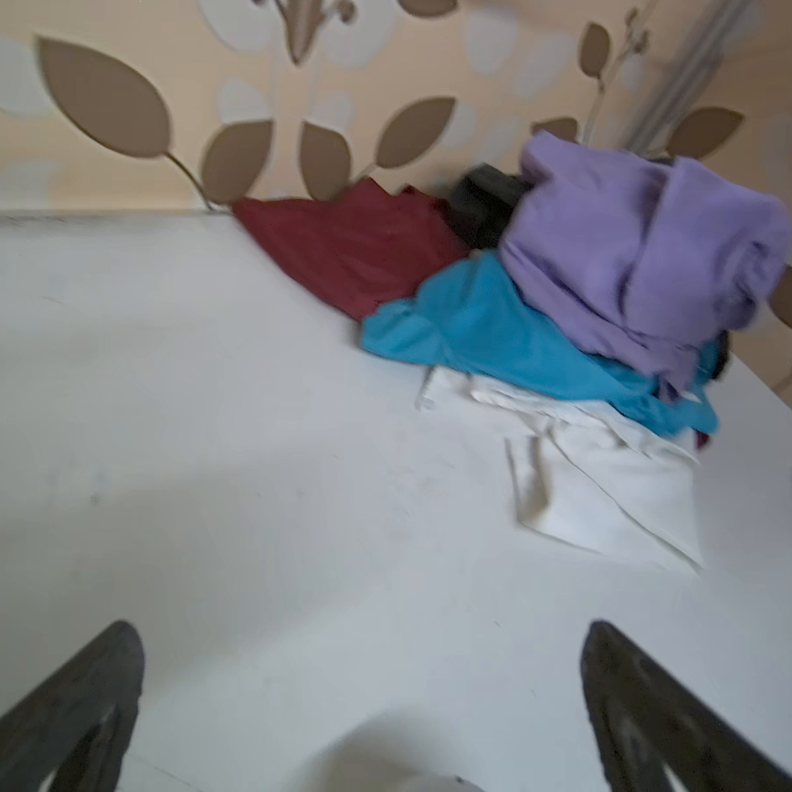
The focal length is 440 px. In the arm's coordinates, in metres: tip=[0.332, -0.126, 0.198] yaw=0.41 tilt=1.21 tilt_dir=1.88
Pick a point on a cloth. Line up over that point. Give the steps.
Cloth: pixel (604, 480)
Going straight down, the gripper lands at: (261, 750)
Gap right in the picture ≈ 0.270 m
Gap up in the picture ≈ 0.179 m
Picture right, in the arm's axes = (cos(yaw), sin(yaw)) = (cos(0.41), sin(0.41)) = (0.917, 0.399)
Picture up, in the arm's axes = (-sin(yaw), cos(yaw)) = (-0.399, 0.917)
Move = gap right × picture right + gap up × picture up = 0.270 × (0.917, 0.399) + 0.179 × (-0.399, 0.917) = (0.176, 0.272) m
New position = tip + move = (0.332, -0.126) + (0.176, 0.272) = (0.508, 0.146) m
Distance to move = √(0.176² + 0.272²) = 0.324 m
Lined up before moving (within 0.02 m)? 0.324 ≥ 0.02, so no
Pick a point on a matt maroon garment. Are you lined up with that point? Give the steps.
Matt maroon garment: pixel (362, 245)
Going straight down, the gripper lands at: (261, 750)
Gap right in the picture ≈ 0.044 m
Gap up in the picture ≈ 0.398 m
Picture right, in the arm's axes = (cos(yaw), sin(yaw)) = (cos(0.41), sin(0.41)) = (0.917, 0.399)
Picture up, in the arm's axes = (-sin(yaw), cos(yaw)) = (-0.399, 0.917)
Move = gap right × picture right + gap up × picture up = 0.044 × (0.917, 0.399) + 0.398 × (-0.399, 0.917) = (-0.118, 0.383) m
New position = tip + move = (0.332, -0.126) + (-0.118, 0.383) = (0.214, 0.257) m
Distance to move = √((-0.118)² + 0.383²) = 0.401 m
Lined up (within 0.02 m)? 0.401 ≥ 0.02, so no
